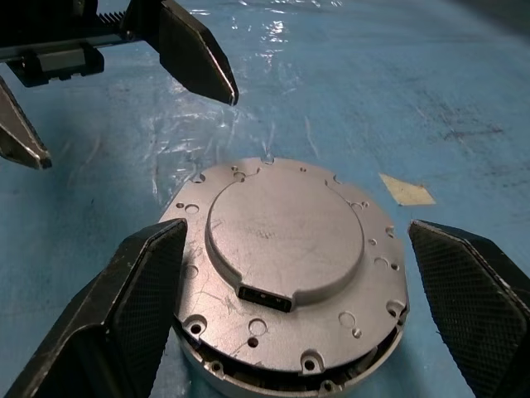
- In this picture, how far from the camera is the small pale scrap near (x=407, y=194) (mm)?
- 200 mm
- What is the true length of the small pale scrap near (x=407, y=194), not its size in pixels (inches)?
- 1.2 in
